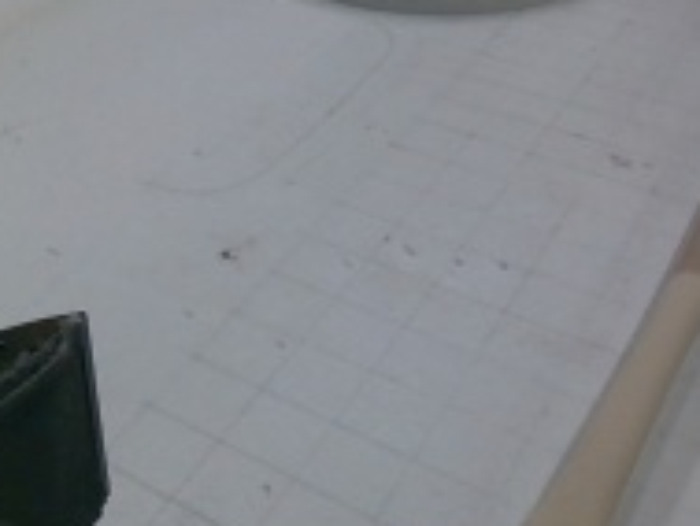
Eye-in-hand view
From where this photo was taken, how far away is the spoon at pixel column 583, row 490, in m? 0.188
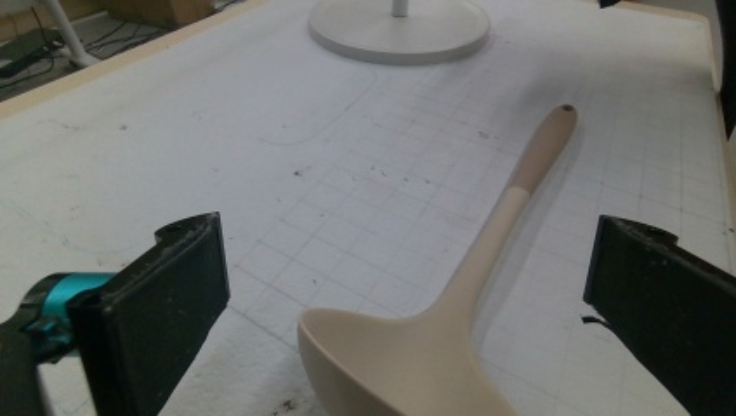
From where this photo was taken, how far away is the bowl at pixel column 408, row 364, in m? 0.160
